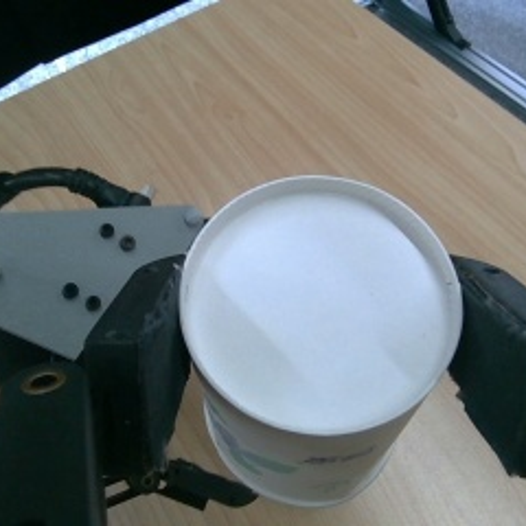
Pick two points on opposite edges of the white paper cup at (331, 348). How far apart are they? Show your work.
Real size ≈ 4.9 cm
Edge pixels: (188, 256), (418, 404)
Apparent size = √((418 − 188)² + (404 − 256)²) = 274 px
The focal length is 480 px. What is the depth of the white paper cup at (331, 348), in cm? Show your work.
Depth = focal length × real size / apparent size = 480 × 4.9 / 274 = 8.6 cm
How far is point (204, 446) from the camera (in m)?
0.301
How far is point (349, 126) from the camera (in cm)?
42.6
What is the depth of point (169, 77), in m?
0.476
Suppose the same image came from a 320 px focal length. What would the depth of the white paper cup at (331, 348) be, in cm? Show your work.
Depth = focal length × real size / apparent size = 320 × 4.9 / 274 = 5.7 cm
